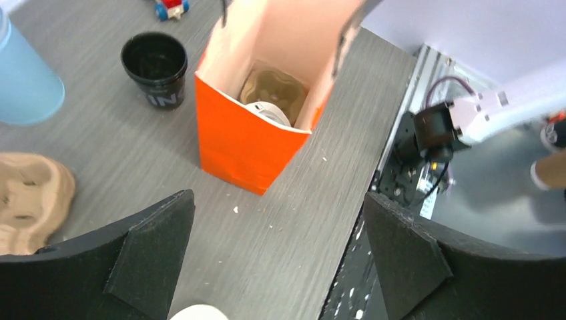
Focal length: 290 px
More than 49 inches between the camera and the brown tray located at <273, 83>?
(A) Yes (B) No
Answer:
B
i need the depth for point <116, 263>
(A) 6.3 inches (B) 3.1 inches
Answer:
B
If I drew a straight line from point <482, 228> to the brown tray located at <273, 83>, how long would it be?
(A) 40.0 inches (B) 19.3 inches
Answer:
B
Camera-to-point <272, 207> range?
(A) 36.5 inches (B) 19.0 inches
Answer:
B
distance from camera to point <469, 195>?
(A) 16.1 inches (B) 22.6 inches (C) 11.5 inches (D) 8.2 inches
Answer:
B
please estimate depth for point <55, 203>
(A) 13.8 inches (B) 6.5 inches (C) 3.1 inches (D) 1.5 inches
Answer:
A
